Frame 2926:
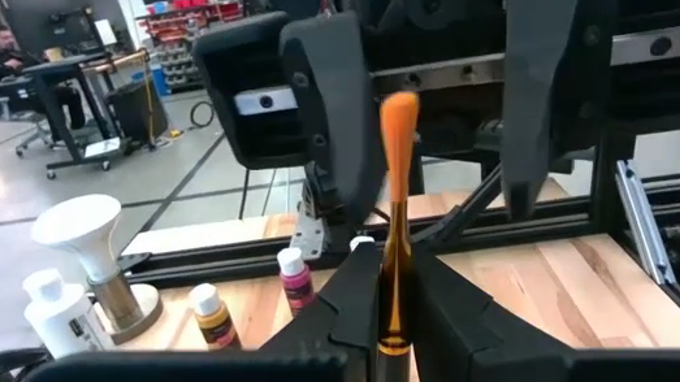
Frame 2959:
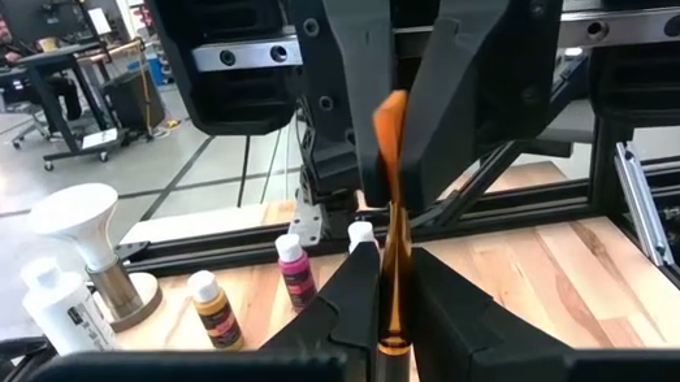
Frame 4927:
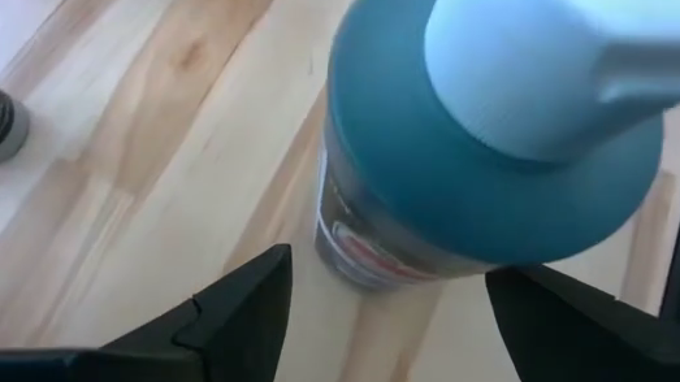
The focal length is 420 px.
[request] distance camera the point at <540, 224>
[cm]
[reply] Approx. 6.6 centimeters
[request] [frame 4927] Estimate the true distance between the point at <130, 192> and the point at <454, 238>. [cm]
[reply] Approx. 15.9 centimeters
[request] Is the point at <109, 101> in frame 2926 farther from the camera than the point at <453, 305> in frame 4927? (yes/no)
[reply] Yes
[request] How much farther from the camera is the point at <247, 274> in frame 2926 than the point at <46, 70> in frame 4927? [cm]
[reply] 41.6 centimeters
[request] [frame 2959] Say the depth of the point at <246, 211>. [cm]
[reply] Approx. 74.1 centimeters
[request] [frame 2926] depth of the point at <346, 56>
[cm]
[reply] Approx. 13.4 centimeters
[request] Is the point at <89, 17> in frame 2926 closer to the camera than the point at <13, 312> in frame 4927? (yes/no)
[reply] No
